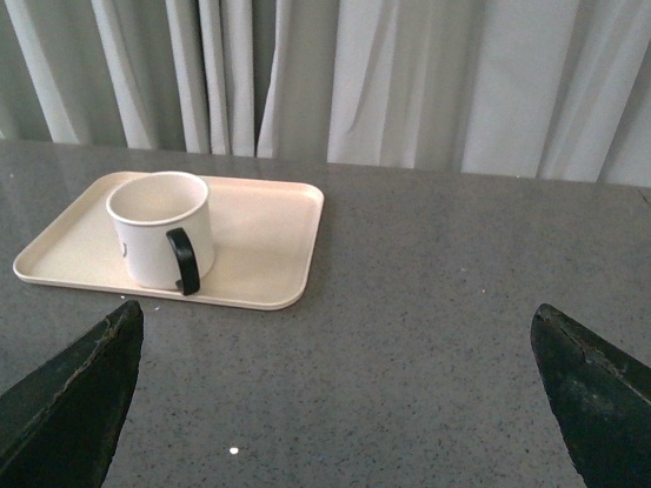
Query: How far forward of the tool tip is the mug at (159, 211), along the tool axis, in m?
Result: 0.354 meters ahead.
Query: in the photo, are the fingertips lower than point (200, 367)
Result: No.
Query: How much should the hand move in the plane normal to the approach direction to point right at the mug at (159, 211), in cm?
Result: Go 15.7 centimeters left and 17.9 centimeters down.
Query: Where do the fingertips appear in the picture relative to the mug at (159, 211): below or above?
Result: The fingertips appear below the mug at (159, 211) in the picture.
